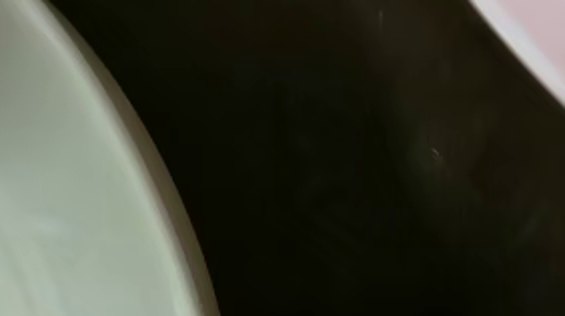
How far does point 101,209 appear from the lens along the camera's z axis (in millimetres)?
101

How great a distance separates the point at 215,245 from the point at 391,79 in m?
0.035

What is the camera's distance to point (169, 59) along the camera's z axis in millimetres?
96

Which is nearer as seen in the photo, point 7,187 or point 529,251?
point 529,251

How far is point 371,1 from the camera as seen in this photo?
0.278 feet

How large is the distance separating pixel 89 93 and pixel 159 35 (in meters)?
0.014

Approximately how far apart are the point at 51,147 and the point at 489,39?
0.221ft

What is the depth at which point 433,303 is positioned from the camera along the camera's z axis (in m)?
0.086

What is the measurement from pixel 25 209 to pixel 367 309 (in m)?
0.059

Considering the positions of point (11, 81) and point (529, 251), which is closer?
point (529, 251)

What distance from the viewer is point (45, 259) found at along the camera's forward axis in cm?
10.7

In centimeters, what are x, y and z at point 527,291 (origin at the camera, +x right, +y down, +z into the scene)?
(3.0, 1.7, 8.2)

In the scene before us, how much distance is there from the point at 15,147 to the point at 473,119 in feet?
0.237

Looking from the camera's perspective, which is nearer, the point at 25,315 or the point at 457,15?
the point at 457,15

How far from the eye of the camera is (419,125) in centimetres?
8.4

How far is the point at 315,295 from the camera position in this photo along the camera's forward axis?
9.2 cm

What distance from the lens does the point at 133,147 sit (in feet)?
0.318

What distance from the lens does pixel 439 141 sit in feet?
0.275

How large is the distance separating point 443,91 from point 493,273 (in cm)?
2.4

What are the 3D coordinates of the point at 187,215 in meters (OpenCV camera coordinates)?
(-0.015, 0.009, 0.098)

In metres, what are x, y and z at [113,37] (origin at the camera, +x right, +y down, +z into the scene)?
(-0.026, -0.019, 0.099)
